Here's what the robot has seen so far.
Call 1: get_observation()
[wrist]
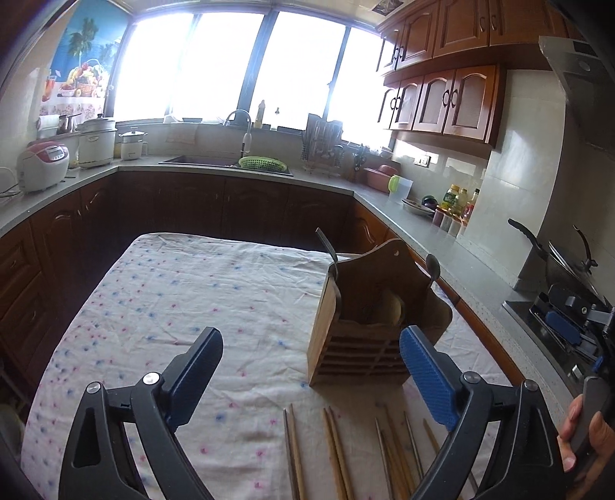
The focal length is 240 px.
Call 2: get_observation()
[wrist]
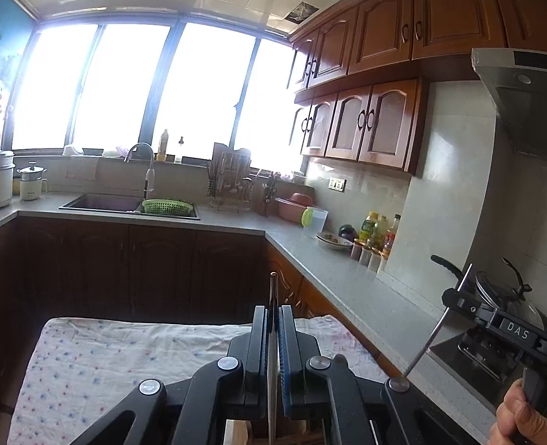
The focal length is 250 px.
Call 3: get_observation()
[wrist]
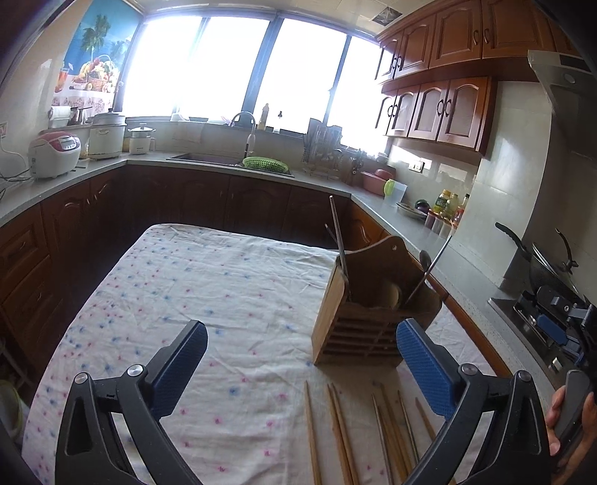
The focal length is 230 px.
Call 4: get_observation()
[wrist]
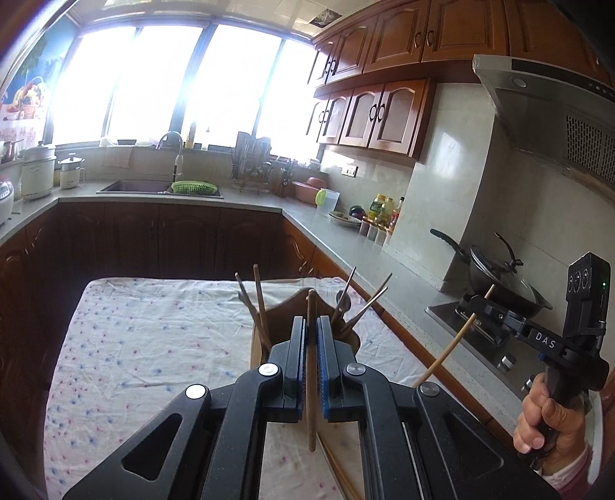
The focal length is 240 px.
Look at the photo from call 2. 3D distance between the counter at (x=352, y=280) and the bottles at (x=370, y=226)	0.49 m
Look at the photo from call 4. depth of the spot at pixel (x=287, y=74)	1.56 m
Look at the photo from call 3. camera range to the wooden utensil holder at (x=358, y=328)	0.27 m
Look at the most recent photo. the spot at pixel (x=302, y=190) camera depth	1.70 m
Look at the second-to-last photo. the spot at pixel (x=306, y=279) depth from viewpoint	0.49 m
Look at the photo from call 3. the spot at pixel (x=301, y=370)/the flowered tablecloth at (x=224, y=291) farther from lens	the flowered tablecloth at (x=224, y=291)
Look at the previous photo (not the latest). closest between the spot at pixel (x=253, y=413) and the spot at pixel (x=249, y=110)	the spot at pixel (x=253, y=413)
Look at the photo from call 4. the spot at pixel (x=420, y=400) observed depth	0.06 m
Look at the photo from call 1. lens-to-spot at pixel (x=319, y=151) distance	1.47 m
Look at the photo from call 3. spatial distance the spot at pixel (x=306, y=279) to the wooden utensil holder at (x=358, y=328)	0.23 m
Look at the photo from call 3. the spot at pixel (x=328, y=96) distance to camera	1.64 m
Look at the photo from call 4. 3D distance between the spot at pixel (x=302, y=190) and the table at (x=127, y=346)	1.57 m
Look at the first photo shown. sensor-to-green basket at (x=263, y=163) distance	1.25 m
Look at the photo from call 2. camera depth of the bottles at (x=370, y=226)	1.30 m
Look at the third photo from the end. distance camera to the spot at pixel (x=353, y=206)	1.58 m
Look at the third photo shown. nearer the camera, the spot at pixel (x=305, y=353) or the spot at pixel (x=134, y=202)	the spot at pixel (x=305, y=353)
